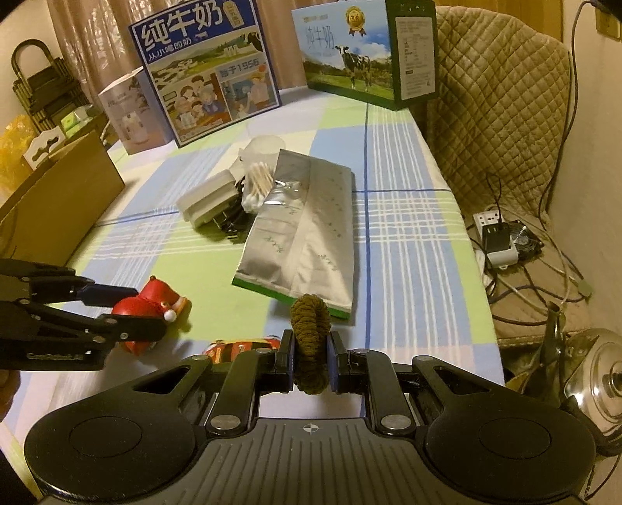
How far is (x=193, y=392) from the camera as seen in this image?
0.226 feet

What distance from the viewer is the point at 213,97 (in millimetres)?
453

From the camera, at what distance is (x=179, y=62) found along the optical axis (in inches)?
14.83

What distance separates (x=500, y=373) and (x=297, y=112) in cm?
50.8

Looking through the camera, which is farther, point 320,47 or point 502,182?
point 502,182

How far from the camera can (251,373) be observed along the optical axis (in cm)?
7.7

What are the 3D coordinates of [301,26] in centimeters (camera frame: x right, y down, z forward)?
(-1.8, -50.0, 44.7)

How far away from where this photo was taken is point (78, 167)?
334 mm

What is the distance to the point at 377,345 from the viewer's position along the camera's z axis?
0.185 meters

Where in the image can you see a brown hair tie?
(310, 350)

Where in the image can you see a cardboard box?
(51, 202)

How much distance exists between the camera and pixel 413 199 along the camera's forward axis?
274 millimetres

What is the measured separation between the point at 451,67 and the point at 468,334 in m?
0.583

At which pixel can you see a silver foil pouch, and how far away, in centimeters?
[303,241], 20.5 centimeters

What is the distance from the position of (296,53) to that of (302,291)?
687 millimetres

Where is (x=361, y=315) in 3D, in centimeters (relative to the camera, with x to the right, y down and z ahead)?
(3.6, 3.3, 20.3)

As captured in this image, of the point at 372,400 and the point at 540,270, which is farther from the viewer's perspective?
the point at 540,270

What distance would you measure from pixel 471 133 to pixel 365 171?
0.439 metres

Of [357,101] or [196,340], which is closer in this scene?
[196,340]

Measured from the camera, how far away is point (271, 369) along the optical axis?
8.9 cm
